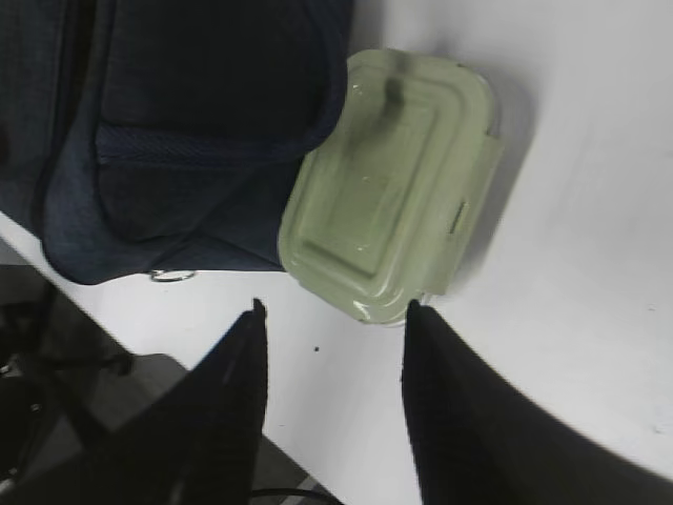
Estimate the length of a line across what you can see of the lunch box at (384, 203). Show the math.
Actual size ≈ 14.5 cm
Endpoints: (343, 311), (442, 58)
Apparent size = √((442 - 343)² + (311 - 58)²) = 272 px
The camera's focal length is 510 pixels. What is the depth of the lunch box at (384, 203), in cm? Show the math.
Depth = focal length × actual size / apparent size = 510 × 14.5 / 272 = 27.2 cm
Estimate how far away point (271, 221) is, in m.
0.327
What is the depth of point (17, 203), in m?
0.270
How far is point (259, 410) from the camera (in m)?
0.108
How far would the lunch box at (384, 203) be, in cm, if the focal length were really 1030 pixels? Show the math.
Depth = focal length × actual size / apparent size = 1030 × 14.5 / 272 = 54.9 cm
